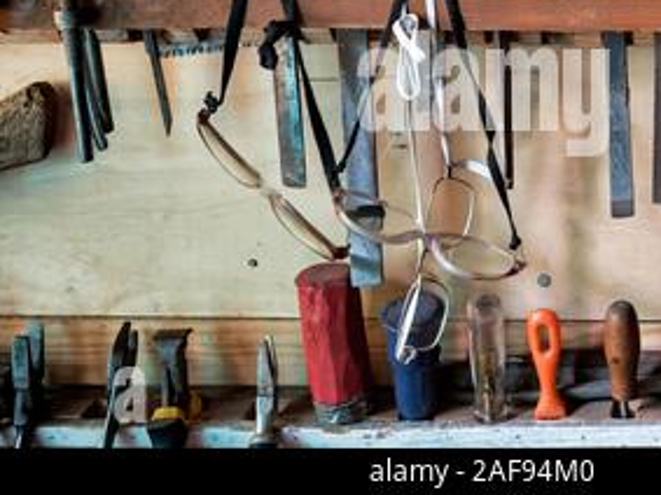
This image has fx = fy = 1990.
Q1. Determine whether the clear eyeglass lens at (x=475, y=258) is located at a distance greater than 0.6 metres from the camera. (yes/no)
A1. yes

